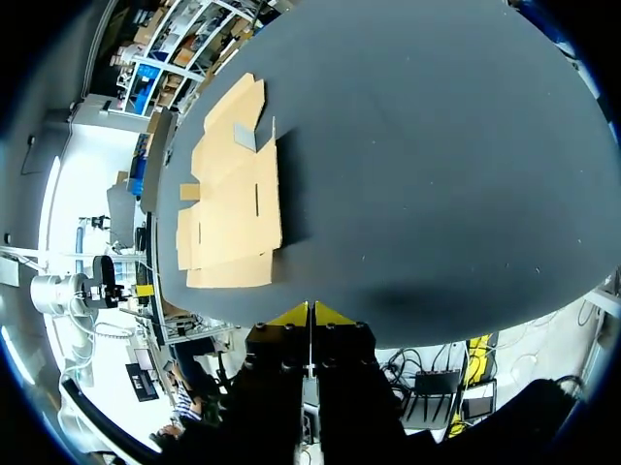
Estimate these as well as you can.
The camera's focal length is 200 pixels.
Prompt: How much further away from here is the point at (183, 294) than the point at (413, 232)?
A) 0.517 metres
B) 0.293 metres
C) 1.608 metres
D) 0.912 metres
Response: B

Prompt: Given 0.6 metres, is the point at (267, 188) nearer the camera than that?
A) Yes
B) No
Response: A

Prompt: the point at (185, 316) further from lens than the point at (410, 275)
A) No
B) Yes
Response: B

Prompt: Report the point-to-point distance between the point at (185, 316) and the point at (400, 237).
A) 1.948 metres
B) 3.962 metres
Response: A

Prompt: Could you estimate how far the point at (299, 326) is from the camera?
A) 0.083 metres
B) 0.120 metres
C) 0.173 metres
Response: A

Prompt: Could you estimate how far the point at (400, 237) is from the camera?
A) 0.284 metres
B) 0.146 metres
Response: B

